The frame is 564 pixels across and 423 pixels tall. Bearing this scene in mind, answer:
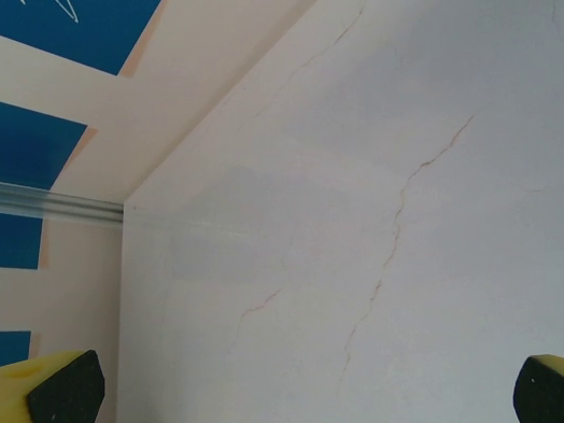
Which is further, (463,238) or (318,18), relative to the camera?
(318,18)

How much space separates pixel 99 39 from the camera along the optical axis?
475 mm

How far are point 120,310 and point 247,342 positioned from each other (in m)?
0.419

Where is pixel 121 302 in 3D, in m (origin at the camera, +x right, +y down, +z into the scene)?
(-0.290, 0.166, 0.773)

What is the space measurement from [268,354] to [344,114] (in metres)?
0.238

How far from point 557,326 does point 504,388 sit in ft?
0.153

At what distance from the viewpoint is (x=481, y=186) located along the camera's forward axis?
263mm

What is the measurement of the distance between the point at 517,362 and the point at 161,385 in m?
0.492

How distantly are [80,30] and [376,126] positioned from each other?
339 mm

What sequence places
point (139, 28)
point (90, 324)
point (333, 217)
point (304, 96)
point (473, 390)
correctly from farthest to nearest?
point (90, 324) → point (139, 28) → point (304, 96) → point (333, 217) → point (473, 390)

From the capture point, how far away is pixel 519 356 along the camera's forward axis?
228 millimetres

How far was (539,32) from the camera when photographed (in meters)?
0.249

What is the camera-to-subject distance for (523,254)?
0.773 feet

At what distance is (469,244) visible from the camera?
263 mm

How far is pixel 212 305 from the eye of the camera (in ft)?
1.668

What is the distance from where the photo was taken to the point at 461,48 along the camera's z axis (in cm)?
29.1

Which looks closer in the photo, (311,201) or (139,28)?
(311,201)

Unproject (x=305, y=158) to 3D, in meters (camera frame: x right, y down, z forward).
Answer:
(0.023, -0.051, 0.411)

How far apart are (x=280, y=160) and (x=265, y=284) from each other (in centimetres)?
12.9

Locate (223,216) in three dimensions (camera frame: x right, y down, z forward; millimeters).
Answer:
(-71, 7, 522)

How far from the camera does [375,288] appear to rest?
0.318m

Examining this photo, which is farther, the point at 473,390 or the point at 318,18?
the point at 318,18

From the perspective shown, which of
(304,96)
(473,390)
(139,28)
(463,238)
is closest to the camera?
(473,390)
